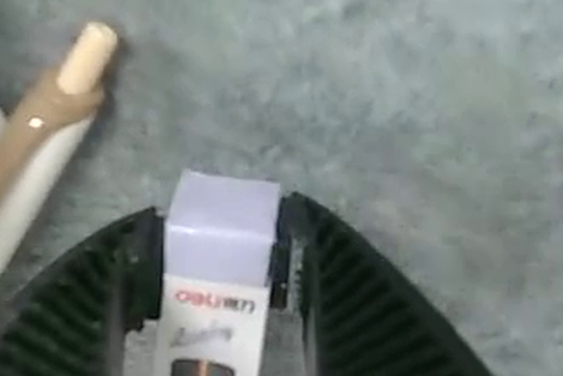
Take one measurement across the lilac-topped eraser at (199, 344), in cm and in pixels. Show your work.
Physical span ~ 1.7 cm
Edge pixels: (157, 341), (263, 350)
Span in pixels = sqrt((263 - 157)**2 + (350 - 341)**2) = 106 px
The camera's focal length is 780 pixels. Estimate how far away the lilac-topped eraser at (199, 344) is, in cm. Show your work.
Depth = focal length * physical span / span in pixels = 780 * 1.7 / 106 = 12.5 cm
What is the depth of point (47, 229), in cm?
14.4
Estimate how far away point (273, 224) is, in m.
0.123
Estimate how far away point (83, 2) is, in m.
0.128
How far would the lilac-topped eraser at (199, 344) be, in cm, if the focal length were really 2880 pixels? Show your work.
Depth = focal length * physical span / span in pixels = 2880 * 1.7 / 106 = 46.2 cm
